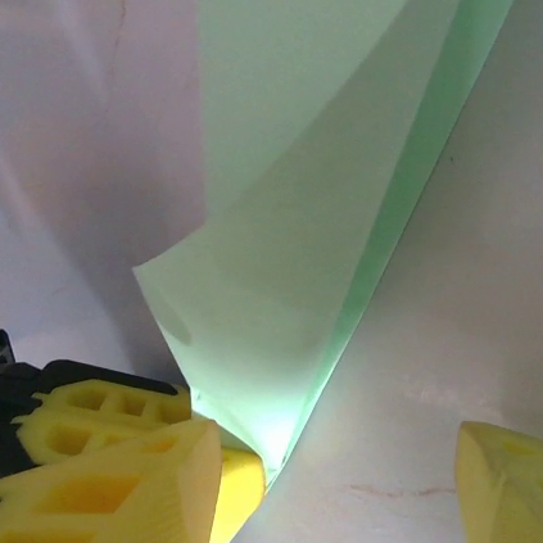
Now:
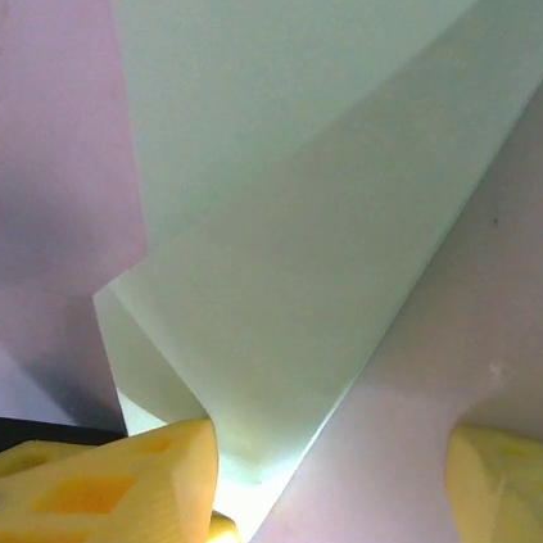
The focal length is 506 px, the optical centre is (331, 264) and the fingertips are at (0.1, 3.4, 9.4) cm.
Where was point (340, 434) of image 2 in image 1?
[354, 369]
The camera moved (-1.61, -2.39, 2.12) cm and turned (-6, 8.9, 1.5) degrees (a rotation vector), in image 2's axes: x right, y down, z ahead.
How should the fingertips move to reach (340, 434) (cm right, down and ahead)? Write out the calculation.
In image 1: (354, 369)
Lens distortion: small
Without the rotation = (354, 369) rotated by (6, -8.9, -1.5) degrees = (277, 315)
Shift in y = 315 - 434 = -119 px
Pixels from centre = 315 - 264 = 51 px
Depth = (focal length * move down - pixels from centre * move ahead) / shift = (506 * (-2.39) - 51 * 2.12) / (-119) = (-1209.34 - 108.12) / (-119) = -1317.46 / (-119) = 11.1 cm
Right of the camera = (x - centre x) * depth / focal length = (340 - 331) * 11.1 / 506 = 0.2 cm
Down from the camera = (y - centre y) * depth / focal length = (434 - 264) * 11.1 / 506 = 3.7 cm
From the fingertips = (right, down, depth) - fingertips = (0.2, 3.7, 11.1) - (0.1, 3.4, 9.4) = (0.1, 0.3, 1.7) cm
Would closing now pinch that exact spot? maybe
